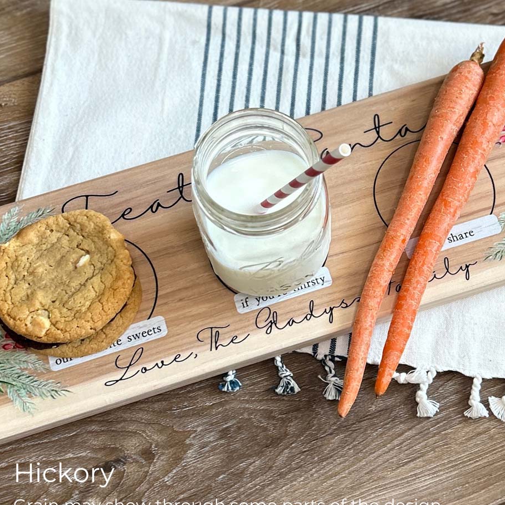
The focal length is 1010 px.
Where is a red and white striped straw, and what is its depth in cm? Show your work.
Position in the image: (306, 176)
Edge pixels: (258, 210), (349, 146)
Size in pixels = sqrt((349 - 258)**2 + (210 - 146)**2) = 111 px
True size ~ 5.8 cm
Depth = focal length * true size / size in pixels = 1010 * 5.8 / 111 = 52.8 cm
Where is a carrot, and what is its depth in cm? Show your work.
Position in the image: (411, 209)
Edge pixels: (338, 409), (477, 47)
Size in pixels = sqrt((477 - 338)**2 + (409 - 47)**2) = 388 px
True size ~ 24.8 cm
Depth = focal length * true size / size in pixels = 1010 * 24.8 / 388 = 64.6 cm
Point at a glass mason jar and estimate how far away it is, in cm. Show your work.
Position in the image: (268, 233)
Edge pixels: (242, 110), (276, 292)
Size in pixels = sqrt((276 - 242)**2 + (292 - 110)**2) = 185 px
True size ~ 10.8 cm
Depth = focal length * true size / size in pixels = 1010 * 10.8 / 185 = 59.0 cm
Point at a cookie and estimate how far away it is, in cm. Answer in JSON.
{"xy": [62, 277], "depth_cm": 61.6}
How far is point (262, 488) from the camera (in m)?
0.663
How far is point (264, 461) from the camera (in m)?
0.665
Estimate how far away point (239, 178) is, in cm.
58.5
